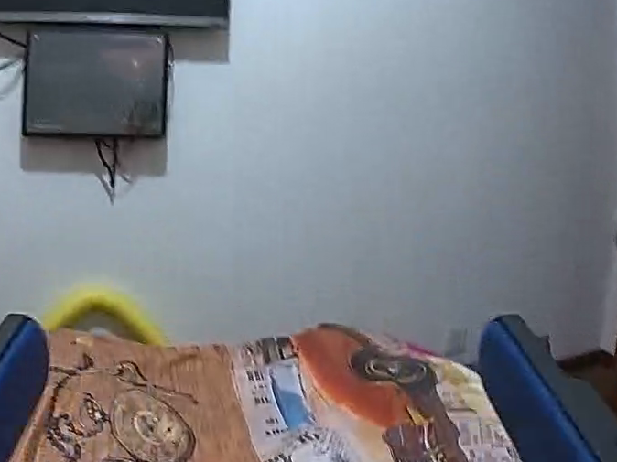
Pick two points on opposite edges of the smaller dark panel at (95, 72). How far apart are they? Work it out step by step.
True size ≈ 29.4 cm
Edge pixels: (95, 137), (96, 29)
Size in the image = sqrt((96 - 95)^2 + (137 - 29)^2) = 108 px
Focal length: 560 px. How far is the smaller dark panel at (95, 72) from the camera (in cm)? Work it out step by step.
Distance from the camera = focal length * true size / size in the image = 560 * 29.4 / 108 = 152.4 cm
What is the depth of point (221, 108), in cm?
162.9
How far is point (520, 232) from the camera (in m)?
1.945
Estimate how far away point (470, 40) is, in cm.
184.1
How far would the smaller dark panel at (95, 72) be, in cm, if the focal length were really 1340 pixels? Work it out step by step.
Distance from the camera = focal length * true size / size in the image = 1340 * 29.4 / 108 = 364.8 cm
